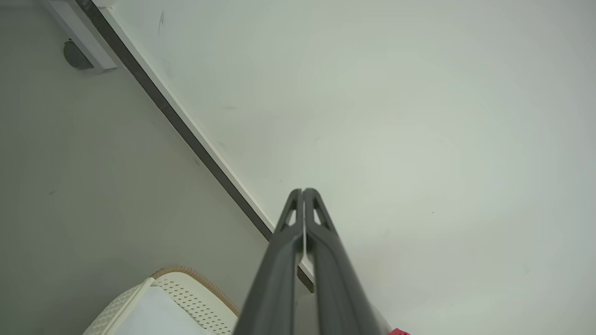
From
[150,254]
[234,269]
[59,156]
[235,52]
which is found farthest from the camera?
[234,269]

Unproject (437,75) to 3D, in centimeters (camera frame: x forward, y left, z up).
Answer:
(55.3, -34.9, 25.8)

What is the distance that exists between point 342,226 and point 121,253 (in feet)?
2.138

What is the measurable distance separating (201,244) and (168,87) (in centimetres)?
47.0

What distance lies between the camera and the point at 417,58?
1.774 feet

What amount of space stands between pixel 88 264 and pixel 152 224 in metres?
0.153

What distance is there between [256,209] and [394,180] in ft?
1.591

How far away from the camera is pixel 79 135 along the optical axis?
1.532ft

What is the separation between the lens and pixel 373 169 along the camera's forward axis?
2.313ft

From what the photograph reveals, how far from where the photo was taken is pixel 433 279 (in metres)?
0.917

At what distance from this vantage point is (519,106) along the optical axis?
559 millimetres

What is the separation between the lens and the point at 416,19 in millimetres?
502

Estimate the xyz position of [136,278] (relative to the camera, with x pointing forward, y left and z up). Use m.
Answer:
(0.461, 0.339, -0.210)

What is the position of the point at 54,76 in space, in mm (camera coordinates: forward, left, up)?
(457, 531, 222)

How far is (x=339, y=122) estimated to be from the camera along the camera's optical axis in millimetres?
645

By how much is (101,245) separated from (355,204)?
0.684 meters

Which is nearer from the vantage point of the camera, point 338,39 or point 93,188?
point 93,188

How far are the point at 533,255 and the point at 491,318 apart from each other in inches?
16.92

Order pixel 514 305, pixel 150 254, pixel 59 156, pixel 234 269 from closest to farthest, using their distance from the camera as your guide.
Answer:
pixel 59 156, pixel 150 254, pixel 234 269, pixel 514 305

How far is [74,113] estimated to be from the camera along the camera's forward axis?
1.549 feet

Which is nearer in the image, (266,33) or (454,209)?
(266,33)

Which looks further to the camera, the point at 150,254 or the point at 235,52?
the point at 235,52

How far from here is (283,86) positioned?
61.5 cm
